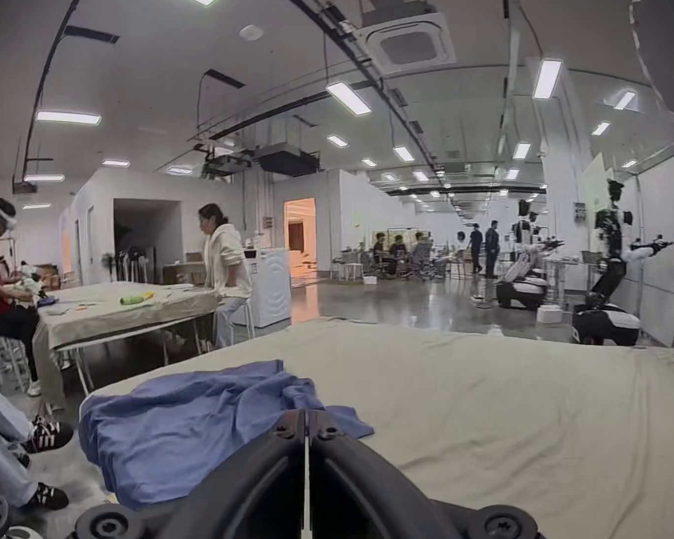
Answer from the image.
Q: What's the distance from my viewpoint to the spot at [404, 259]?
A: approximately 24.3 ft
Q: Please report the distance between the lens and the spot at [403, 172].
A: approximately 28.0 ft
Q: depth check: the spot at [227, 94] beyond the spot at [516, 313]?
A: yes
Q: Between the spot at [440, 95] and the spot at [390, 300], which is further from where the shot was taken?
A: the spot at [440, 95]
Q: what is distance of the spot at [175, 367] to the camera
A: approximately 2.5 ft
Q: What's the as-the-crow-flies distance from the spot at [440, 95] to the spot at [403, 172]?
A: approximately 9.0 ft
